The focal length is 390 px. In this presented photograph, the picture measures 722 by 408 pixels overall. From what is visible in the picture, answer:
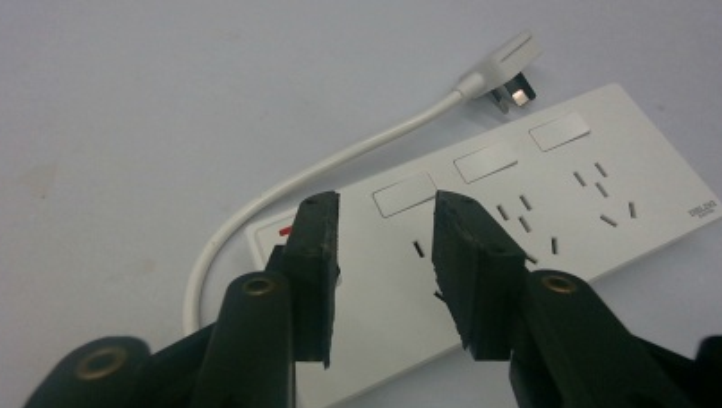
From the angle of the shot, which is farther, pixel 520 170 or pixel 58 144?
pixel 58 144

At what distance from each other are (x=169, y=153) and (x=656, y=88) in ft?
0.973

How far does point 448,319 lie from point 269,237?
8.6cm

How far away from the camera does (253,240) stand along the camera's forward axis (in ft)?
0.577

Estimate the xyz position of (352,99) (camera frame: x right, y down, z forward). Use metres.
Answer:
(-0.006, -0.064, 0.237)

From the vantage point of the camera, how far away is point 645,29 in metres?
0.260

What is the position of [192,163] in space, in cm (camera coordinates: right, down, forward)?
(-9.6, -2.3, 21.8)

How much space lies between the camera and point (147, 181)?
8.42 inches

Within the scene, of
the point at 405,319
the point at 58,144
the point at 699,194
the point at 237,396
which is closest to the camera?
the point at 237,396

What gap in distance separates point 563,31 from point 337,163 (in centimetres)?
18.3

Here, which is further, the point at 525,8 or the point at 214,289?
the point at 525,8

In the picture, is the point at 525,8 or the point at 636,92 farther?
the point at 525,8

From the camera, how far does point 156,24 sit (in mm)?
259

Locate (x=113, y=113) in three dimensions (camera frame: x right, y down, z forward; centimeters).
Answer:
(-15.0, -5.5, 23.1)

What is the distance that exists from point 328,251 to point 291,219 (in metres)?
0.101

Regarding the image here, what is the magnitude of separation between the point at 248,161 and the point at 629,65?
0.245 metres

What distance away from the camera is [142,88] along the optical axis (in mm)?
238

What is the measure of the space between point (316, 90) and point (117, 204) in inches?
5.15

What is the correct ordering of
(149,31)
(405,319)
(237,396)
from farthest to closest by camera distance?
(149,31) → (405,319) → (237,396)

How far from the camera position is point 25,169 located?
21.6 centimetres

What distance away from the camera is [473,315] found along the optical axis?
0.079m

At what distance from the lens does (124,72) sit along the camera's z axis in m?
0.243

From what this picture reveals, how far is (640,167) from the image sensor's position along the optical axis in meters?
0.192
